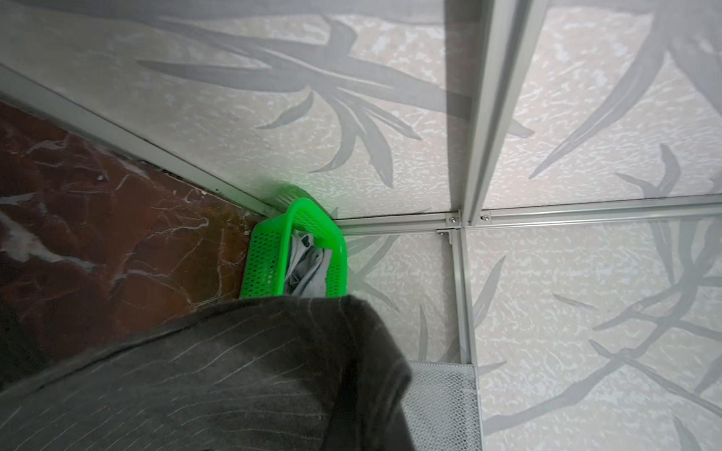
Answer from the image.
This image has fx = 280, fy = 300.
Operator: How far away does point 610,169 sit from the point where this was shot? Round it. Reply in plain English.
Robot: I'd say 41 centimeters.
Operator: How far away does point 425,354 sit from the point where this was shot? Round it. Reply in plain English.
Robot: I'd say 59 centimeters.
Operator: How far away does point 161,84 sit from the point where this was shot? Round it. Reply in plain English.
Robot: I'd say 27 centimeters.
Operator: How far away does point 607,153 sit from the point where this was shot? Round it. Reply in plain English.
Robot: I'd say 37 centimeters.
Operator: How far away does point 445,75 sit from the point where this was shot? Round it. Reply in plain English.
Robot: I'd say 25 centimeters.
